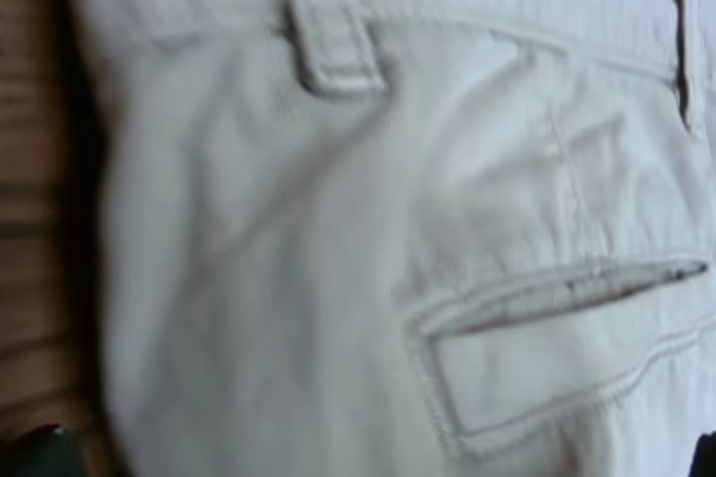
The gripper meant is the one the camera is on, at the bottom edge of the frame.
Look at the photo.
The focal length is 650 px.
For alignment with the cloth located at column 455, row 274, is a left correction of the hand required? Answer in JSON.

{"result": false}

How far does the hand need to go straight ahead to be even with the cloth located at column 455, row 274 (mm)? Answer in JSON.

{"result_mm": 26}

